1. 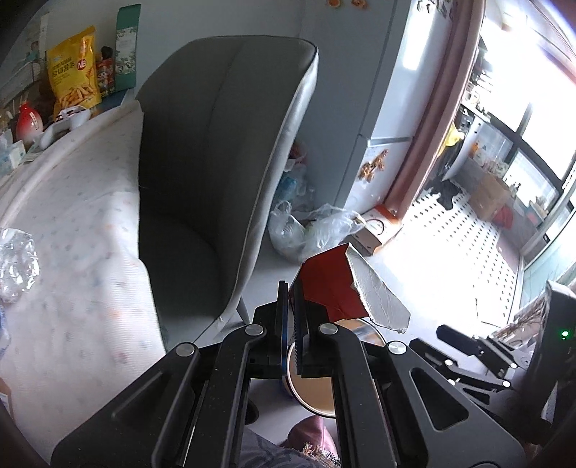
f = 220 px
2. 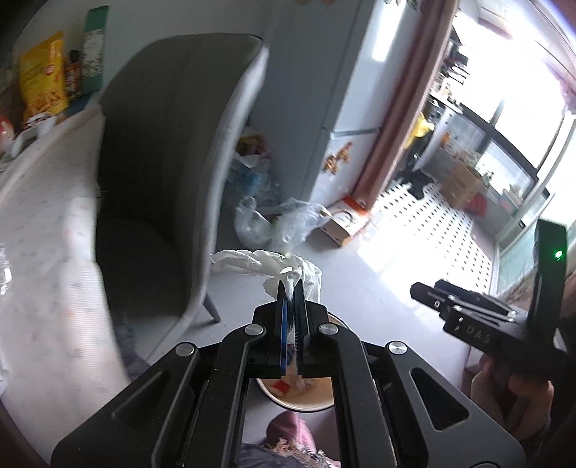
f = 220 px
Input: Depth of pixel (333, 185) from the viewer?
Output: About 105.9 cm
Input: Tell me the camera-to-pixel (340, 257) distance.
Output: About 112.3 cm
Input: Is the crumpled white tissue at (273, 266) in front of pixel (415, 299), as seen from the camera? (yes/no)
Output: Yes
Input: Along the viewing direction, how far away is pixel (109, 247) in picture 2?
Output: About 41.2 cm
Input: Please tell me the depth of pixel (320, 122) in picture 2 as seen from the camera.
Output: About 76.2 cm
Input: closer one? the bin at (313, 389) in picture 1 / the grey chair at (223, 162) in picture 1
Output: The grey chair
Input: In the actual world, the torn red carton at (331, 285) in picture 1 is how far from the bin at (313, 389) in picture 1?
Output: About 55.2 cm
